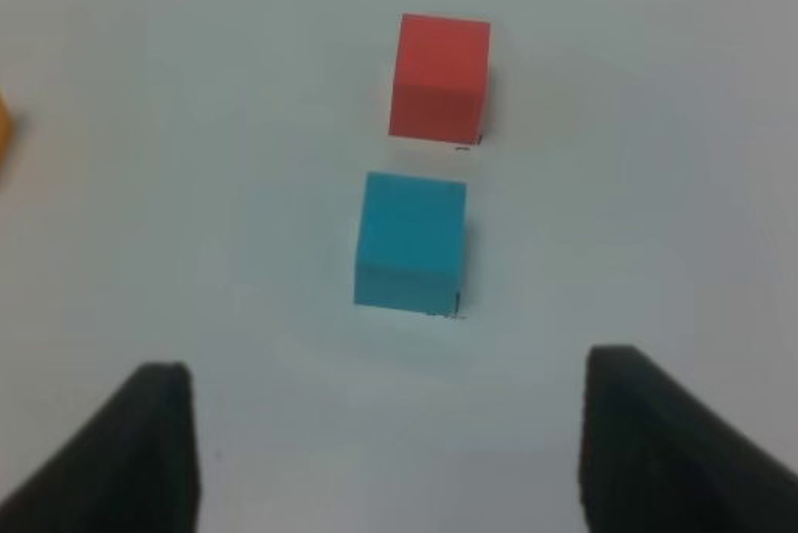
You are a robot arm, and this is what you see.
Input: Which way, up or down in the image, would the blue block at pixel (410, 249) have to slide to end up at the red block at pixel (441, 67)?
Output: up
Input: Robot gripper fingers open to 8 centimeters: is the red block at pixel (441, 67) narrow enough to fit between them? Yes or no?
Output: yes
